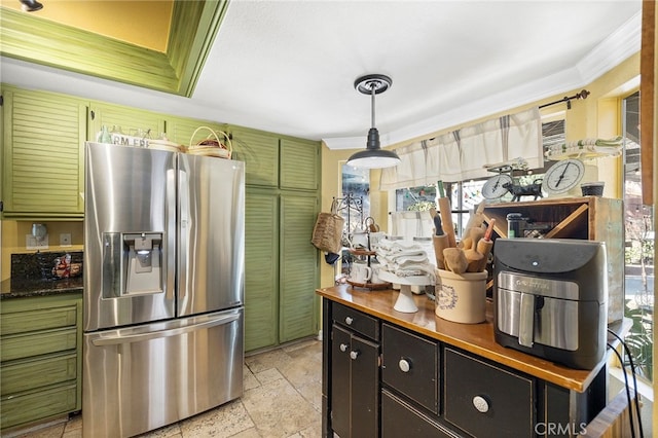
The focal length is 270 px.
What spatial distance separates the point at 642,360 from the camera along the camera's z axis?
146cm

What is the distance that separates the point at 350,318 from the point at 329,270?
6.09 ft

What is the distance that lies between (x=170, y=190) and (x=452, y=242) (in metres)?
1.80

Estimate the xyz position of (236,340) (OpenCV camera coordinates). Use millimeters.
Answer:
(-725, 960, 2164)

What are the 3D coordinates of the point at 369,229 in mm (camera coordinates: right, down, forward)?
(265, 71, 1795)

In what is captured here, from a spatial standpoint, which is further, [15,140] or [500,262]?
[15,140]

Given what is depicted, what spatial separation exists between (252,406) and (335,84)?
2.49m

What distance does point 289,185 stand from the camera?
3.09 m

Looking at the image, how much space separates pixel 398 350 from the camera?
3.93ft

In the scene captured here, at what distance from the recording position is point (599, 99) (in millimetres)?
1660

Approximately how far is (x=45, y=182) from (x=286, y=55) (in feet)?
6.65

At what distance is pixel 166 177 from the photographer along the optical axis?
73.7 inches

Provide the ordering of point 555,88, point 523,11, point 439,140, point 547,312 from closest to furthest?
1. point 547,312
2. point 523,11
3. point 555,88
4. point 439,140

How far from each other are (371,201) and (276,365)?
2.04 m

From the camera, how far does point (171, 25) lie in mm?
1860

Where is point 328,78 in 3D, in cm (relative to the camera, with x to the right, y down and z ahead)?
(0, -97, 190)

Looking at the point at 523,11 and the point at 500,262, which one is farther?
the point at 523,11

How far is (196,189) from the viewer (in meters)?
1.98

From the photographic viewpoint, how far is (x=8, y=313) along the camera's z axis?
5.69ft

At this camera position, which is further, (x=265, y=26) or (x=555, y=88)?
(x=555, y=88)

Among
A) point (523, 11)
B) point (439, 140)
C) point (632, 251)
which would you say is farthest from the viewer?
point (439, 140)

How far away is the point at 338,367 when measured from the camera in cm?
154

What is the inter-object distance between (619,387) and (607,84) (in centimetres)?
168
